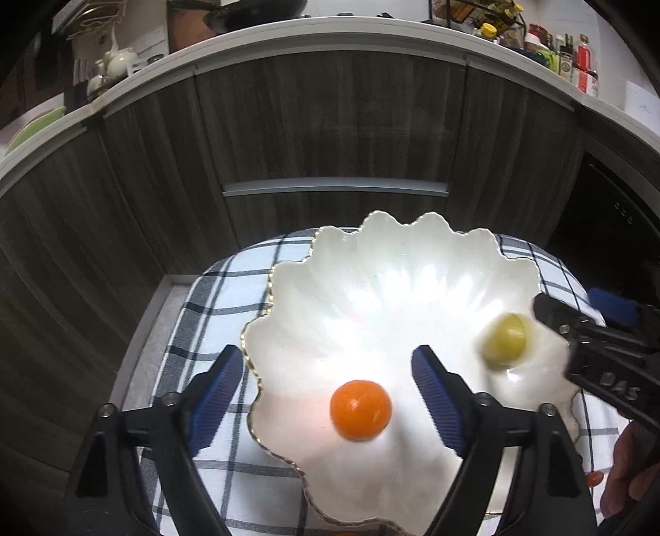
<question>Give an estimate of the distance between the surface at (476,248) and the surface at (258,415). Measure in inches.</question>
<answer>Just about 10.0 inches.</answer>
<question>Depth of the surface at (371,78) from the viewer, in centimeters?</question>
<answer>38.4 centimeters.</answer>
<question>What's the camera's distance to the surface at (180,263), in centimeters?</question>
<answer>Around 82.4 centimeters.</answer>
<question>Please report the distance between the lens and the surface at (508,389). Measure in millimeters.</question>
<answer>The camera is 173 millimeters from the surface at (508,389).</answer>
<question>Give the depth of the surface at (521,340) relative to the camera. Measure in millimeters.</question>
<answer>About 166 millimeters.</answer>
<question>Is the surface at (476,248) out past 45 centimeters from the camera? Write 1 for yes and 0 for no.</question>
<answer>0</answer>
